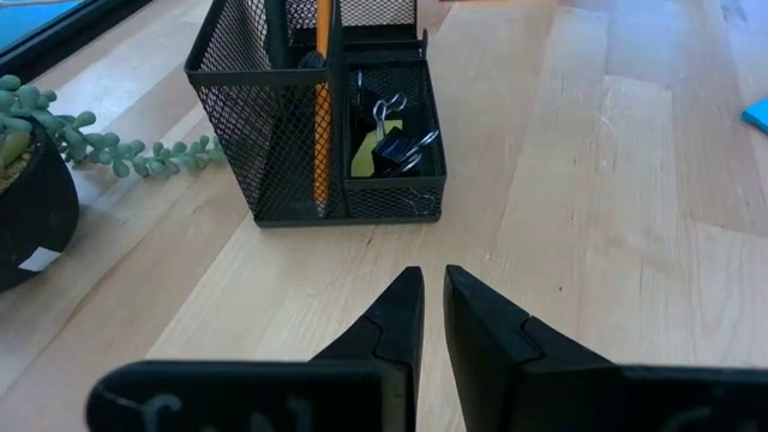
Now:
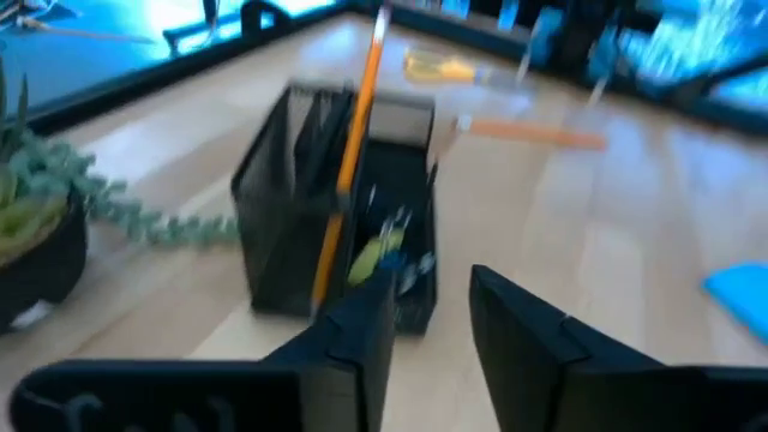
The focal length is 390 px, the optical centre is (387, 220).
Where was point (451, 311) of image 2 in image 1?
[466, 190]
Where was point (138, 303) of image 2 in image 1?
[142, 235]
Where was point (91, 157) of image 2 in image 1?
[52, 94]
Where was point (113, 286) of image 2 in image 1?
[113, 224]
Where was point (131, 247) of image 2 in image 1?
[122, 184]
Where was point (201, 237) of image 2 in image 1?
[190, 159]
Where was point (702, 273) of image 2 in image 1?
[741, 104]
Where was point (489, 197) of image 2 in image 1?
[491, 69]
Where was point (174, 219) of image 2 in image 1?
[158, 146]
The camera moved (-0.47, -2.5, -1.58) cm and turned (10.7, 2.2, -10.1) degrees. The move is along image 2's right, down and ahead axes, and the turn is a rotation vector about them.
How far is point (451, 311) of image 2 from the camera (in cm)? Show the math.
In image 1: (466, 190)
Lens distortion: small
Without the rotation = (466, 190) rotated by (-10.7, -2.2, 10.1) degrees = (449, 276)
Parallax in y = 276 - 311 = -35 px
Pixels from centre = 276 - 220 = 56 px
Depth = (focal length * move down - pixels from centre * move ahead) / parallax = (390 * (-2.5) - 56 * (-1.58)) / (-35) = (-975 - (-88.48)) / (-35) = -886.52 / (-35) = 25.3 cm
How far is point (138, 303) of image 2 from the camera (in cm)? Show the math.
In image 1: (142, 235)
Lens distortion: small
Without the rotation = (142, 235) rotated by (-10.7, -2.2, 10.1) degrees = (112, 263)
Parallax in y = 263 - 303 = -40 px
Pixels from centre = 263 - 220 = 43 px
Depth = (focal length * move down - pixels from centre * move ahead) / parallax = (390 * (-2.5) - 43 * (-1.58)) / (-40) = (-975 - (-67.94)) / (-40) = -907.06 / (-40) = 22.7 cm
